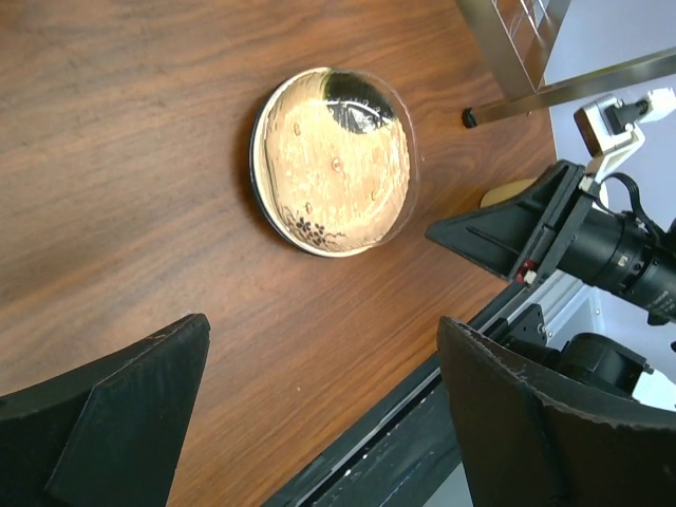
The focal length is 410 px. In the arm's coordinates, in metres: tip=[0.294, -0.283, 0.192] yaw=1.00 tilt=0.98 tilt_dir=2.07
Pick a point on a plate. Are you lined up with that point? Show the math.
Plate: pixel (336, 158)
Going straight down, the gripper lands at: (183, 284)
Gap right in the image ≈ 0.123 m
Gap up in the image ≈ 0.101 m
Image right, in the arm's axes = (cos(yaw), sin(yaw)) = (cos(1.00), sin(1.00)) = (0.540, 0.841)
Image up, in the arm's axes = (-sin(yaw), cos(yaw)) = (-0.841, 0.540)
Move = gap right × image right + gap up × image up = 0.123 × (0.540, 0.841) + 0.101 × (-0.841, 0.540) = (-0.019, 0.158) m
New position = tip + move = (0.294, -0.283) + (-0.019, 0.158) = (0.275, -0.125) m
Distance to move = √((-0.019)² + 0.158²) = 0.159 m
Lined up (within 0.02 m)? 0.159 ≥ 0.02, so no
